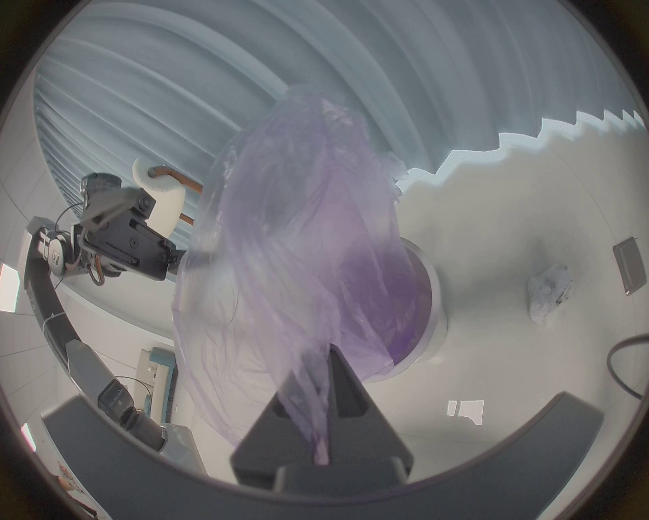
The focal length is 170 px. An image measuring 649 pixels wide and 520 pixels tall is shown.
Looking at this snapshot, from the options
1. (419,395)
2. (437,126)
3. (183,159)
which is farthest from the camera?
(183,159)

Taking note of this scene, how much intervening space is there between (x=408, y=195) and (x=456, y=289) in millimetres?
385

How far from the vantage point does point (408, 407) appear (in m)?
0.299

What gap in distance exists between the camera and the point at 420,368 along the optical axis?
0.330m

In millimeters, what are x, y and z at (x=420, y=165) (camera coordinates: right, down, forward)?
(339, -332, 512)

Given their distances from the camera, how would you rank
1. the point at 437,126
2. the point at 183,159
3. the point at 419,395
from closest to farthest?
1. the point at 419,395
2. the point at 437,126
3. the point at 183,159

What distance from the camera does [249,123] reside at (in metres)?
0.448

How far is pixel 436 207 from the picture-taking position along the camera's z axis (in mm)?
477

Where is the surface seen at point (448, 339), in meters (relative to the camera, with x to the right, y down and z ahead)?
(0.279, 0.174, 0.317)

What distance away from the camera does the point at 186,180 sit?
448 mm

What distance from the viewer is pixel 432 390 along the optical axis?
0.285 metres

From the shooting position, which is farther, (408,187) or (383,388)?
(408,187)

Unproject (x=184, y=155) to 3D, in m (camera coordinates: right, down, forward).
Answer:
(-0.598, -0.455, 0.557)

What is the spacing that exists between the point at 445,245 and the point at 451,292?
0.132m

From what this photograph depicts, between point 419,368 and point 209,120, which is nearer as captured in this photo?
point 419,368

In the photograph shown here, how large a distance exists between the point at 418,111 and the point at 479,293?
19.66 inches

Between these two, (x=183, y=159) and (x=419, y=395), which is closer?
(x=419, y=395)

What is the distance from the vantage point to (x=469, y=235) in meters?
0.373

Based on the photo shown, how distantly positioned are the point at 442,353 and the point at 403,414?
168 mm

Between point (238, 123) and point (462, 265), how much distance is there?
77.0cm

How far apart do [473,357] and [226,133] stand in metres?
0.981

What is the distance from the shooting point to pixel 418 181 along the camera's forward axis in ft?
1.873

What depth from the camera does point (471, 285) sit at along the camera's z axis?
0.329 meters
